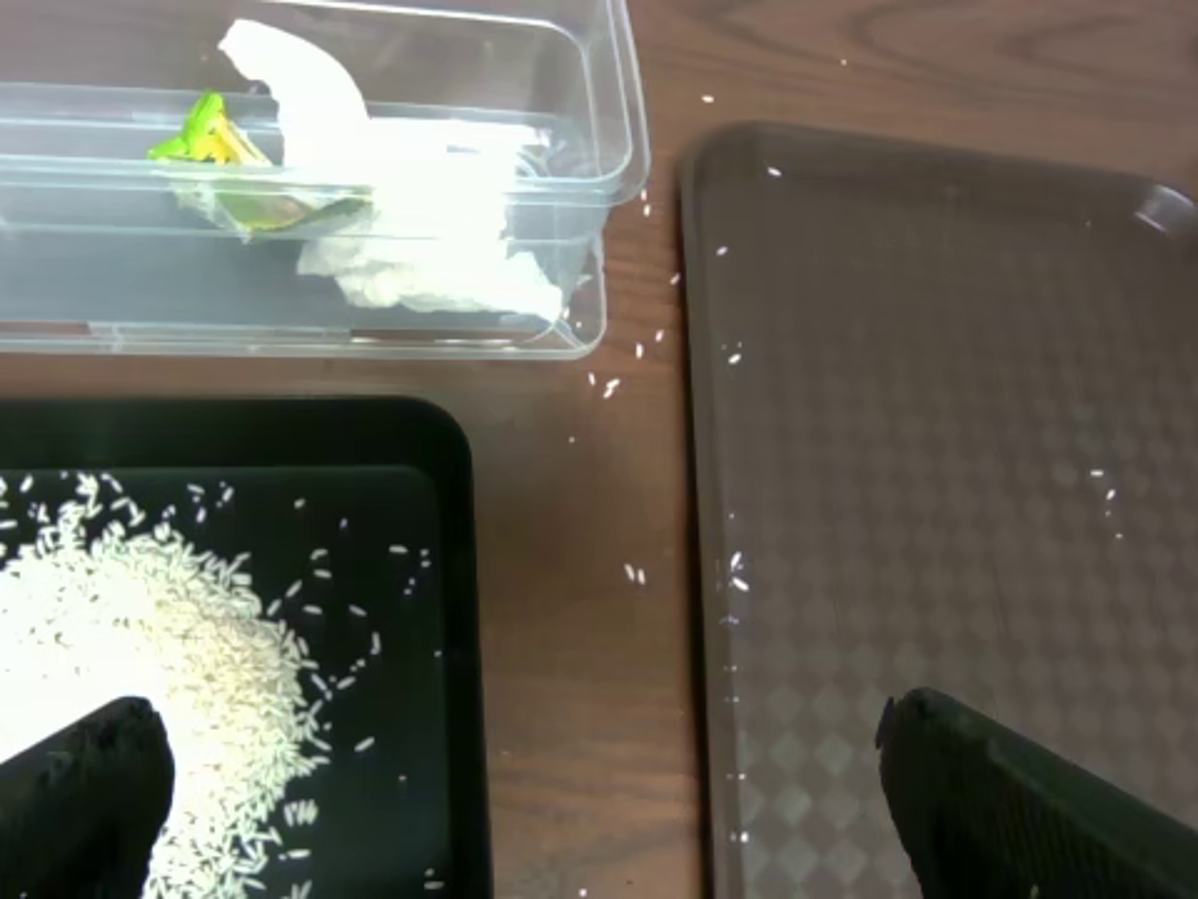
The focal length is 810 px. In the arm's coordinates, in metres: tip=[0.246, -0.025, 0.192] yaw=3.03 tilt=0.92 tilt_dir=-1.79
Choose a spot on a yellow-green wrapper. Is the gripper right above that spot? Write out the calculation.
Yellow-green wrapper: at (218, 136)
Going straight down, the gripper lands at: (432, 808)
Offset right in the image ≈ -0.110 m
Offset up in the image ≈ 0.267 m
Image right, in the arm's axes = (cos(yaw), sin(yaw)) = (cos(3.03), sin(3.03)) = (-0.994, 0.111)
Image up, in the arm's axes = (-sin(yaw), cos(yaw)) = (-0.111, -0.994)
Move = offset right × image right + offset up × image up = -0.110 × (-0.994, 0.111) + 0.267 × (-0.111, -0.994) = (0.080, -0.278) m
New position = tip + move = (0.246, -0.025) + (0.080, -0.278) = (0.326, -0.303) m
Distance to move = √(0.080² + (-0.278)²) = 0.289 m
Lined up (within 0.02 m)? 0.289 ≥ 0.02, so no
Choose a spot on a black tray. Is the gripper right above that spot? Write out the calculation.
Black tray: at (393, 503)
Going straight down, the gripper lands at: (432, 808)
Offset right in the image ≈ -0.021 m
Offset up in the image ≈ 0.109 m
Image right, in the arm's axes = (cos(yaw), sin(yaw)) = (cos(3.03), sin(3.03)) = (-0.994, 0.111)
Image up, in the arm's axes = (-sin(yaw), cos(yaw)) = (-0.111, -0.994)
Move = offset right × image right + offset up × image up = -0.021 × (-0.994, 0.111) + 0.109 × (-0.111, -0.994) = (0.009, -0.111) m
New position = tip + move = (0.246, -0.025) + (0.009, -0.111) = (0.255, -0.136) m
Distance to move = √(0.009² + (-0.111)²) = 0.111 m
Lined up (within 0.02 m)? 0.111 ≥ 0.02, so no
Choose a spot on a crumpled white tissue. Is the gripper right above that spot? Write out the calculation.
Crumpled white tissue: at (418, 211)
Going straight down, the gripper lands at: (432, 808)
Offset right in the image ≈ -0.019 m
Offset up in the image ≈ 0.182 m
Image right, in the arm's axes = (cos(yaw), sin(yaw)) = (cos(3.03), sin(3.03)) = (-0.994, 0.111)
Image up, in the arm's axes = (-sin(yaw), cos(yaw)) = (-0.111, -0.994)
Move = offset right × image right + offset up × image up = -0.019 × (-0.994, 0.111) + 0.182 × (-0.111, -0.994) = (-0.001, -0.183) m
New position = tip + move = (0.246, -0.025) + (-0.001, -0.183) = (0.245, -0.208) m
Distance to move = √((-0.001)² + (-0.183)²) = 0.183 m
Lined up (within 0.02 m)? 0.183 ≥ 0.02, so no
